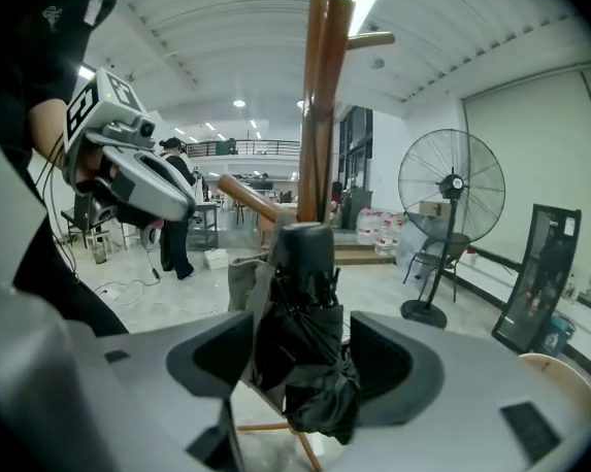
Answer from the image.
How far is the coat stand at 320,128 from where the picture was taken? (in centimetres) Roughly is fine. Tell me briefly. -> The distance from the camera to the coat stand at 320,128 is 13 cm.
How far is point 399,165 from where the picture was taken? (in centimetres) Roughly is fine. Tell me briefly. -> The distance from the camera to point 399,165 is 254 cm.
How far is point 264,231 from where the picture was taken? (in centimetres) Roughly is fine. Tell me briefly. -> The distance from the camera to point 264,231 is 247 cm.
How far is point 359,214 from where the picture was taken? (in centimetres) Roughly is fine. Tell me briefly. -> The distance from the camera to point 359,214 is 265 cm.
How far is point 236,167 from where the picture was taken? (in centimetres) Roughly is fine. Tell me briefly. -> The distance from the camera to point 236,167 is 762 cm.
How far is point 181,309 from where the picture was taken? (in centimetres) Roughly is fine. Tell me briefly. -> The distance from the camera to point 181,309 is 105 cm.
